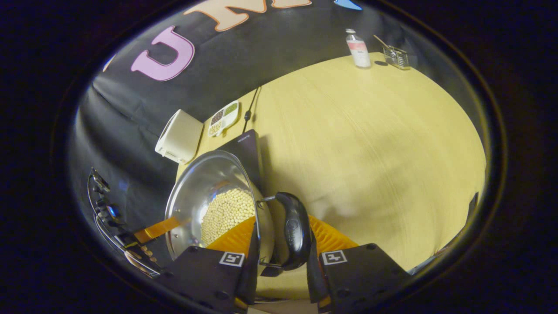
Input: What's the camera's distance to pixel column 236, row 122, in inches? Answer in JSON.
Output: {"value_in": 18.8}
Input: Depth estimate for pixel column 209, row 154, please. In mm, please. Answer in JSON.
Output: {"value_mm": 216}
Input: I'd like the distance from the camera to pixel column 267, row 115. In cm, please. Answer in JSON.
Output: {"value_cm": 41.7}
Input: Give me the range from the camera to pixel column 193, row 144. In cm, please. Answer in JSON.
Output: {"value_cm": 51.3}
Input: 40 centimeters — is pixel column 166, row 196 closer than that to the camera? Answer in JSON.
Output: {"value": false}
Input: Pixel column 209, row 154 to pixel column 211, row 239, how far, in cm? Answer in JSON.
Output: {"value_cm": 18.6}
